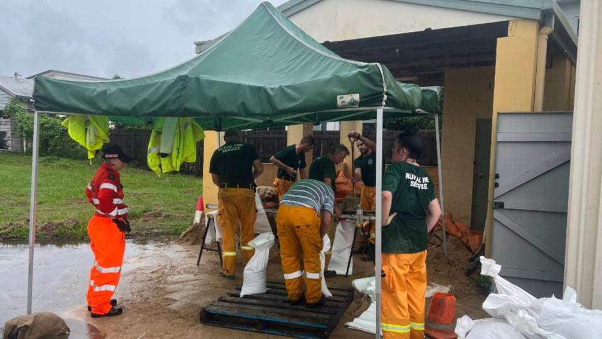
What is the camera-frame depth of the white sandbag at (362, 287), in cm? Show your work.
Opposite edges: (372, 276), (372, 301)
Physical size across the line of sight ≈ 28.7 cm
Size in pixels = 301 - 276 = 25 px
Focal length ≈ 470 px
Distance = focal length · physical size / size in pixels = 470 · 28.7 / 25 = 539.6 cm
